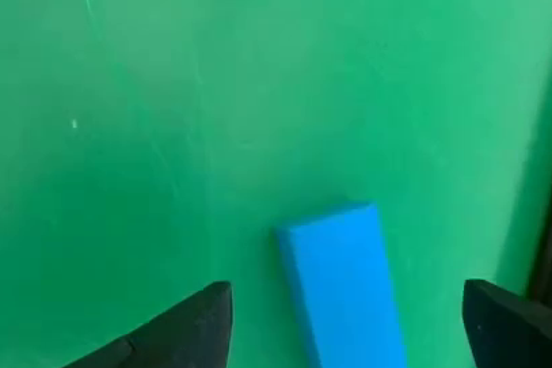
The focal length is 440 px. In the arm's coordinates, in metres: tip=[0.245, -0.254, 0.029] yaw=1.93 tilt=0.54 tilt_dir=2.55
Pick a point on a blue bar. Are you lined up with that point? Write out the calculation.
Blue bar: pixel (345, 306)
Where the gripper would land: (315, 284)
Gap right in the picture ≈ 0.010 m
Gap up in the picture ≈ -0.007 m
Picture right, in the arm's axes = (cos(yaw), sin(yaw)) = (cos(1.93), sin(1.93)) = (-0.352, 0.936)
Picture up, in the arm's axes = (-sin(yaw), cos(yaw)) = (-0.936, -0.352)
Move = gap right × picture right + gap up × picture up = 0.010 × (-0.352, 0.936) + (-0.007) × (-0.936, -0.352) = (0.003, 0.012) m
Target = tip + move = (0.245, -0.254) + (0.003, 0.012) = (0.248, -0.242) m
Distance to move = √(0.003² + 0.012²) = 0.012 m
Lined up (within 0.02 m)? 0.012 < 0.02, so yes
